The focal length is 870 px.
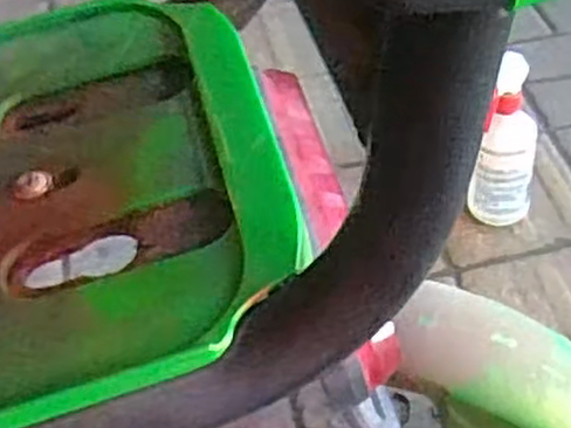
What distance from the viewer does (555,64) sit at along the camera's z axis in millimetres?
1185

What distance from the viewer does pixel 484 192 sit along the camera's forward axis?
92.6 centimetres

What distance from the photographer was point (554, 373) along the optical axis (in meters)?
0.63

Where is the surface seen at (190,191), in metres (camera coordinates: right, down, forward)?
(-0.023, -0.006, 0.232)

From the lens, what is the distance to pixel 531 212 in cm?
99.3

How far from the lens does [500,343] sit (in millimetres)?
635

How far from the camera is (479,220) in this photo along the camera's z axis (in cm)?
98.6

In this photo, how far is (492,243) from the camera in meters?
0.96

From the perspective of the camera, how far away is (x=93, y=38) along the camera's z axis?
11.04 inches

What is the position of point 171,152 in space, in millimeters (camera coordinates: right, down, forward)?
(-29, -16, 243)

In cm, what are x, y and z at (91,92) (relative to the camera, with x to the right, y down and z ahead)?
(-5.4, -3.5, 27.1)

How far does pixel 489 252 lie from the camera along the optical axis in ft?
3.12
